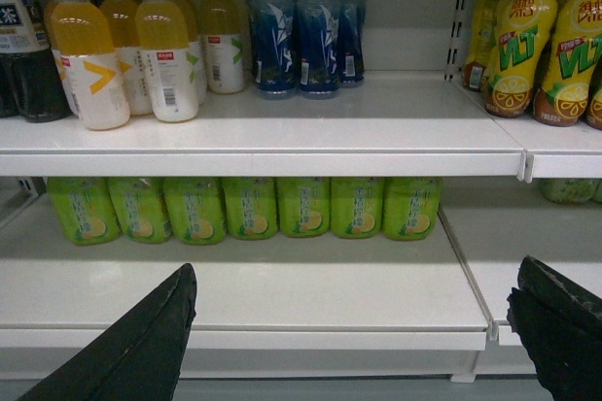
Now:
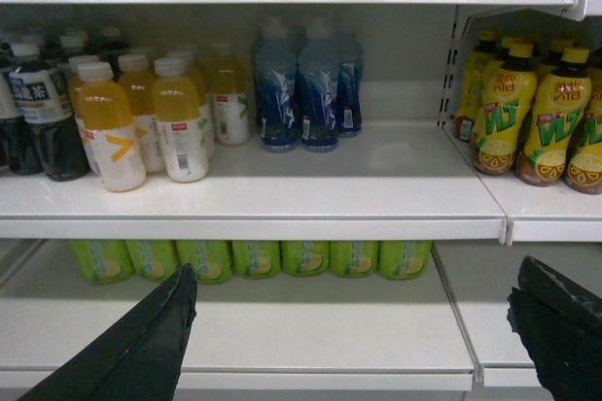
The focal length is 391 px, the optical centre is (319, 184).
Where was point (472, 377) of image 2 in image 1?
[486, 335]
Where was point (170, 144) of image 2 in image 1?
[156, 76]
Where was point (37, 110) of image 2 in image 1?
[8, 37]
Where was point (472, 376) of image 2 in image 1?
[486, 334]
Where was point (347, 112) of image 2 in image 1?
[349, 58]
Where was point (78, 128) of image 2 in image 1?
[55, 62]
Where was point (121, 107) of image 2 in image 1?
[100, 32]
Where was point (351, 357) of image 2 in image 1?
[354, 315]
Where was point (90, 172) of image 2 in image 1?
[70, 114]
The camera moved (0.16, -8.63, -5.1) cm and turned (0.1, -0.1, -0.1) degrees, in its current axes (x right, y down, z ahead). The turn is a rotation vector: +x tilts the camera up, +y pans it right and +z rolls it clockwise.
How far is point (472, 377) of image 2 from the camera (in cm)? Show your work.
Same point in image 1: (486, 335)
Lens distortion: small
With the camera's turn undone = (486, 335) rotated by (-0.1, 0.1, 0.1) degrees = (487, 336)
Disparity in y = 336 - 377 = -41 px
Pixels from centre = 336 - 184 = 152 px
Depth = (focal length · move down - pixels from centre · move ahead) / disparity = (391 · (-8.63) - 152 · (-5.1)) / (-41) = (-3374.33 - (-775.2)) / (-41) = -2599.13 / (-41) = 63.4 cm
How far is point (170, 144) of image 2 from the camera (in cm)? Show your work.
Same point in image 1: (156, 76)
Lens distortion: small
With the camera's turn undone = (156, 76) rotated by (-0.1, 0.1, 0.1) degrees = (157, 77)
Disparity in y = 77 - 144 = -67 px
Pixels from centre = 77 - 184 = -107 px
Depth = (focal length · move down - pixels from centre · move ahead) / disparity = (391 · (-8.63) - (-107) · (-5.1)) / (-67) = (-3374.33 - 545.7) / (-67) = -3920.03 / (-67) = 58.5 cm
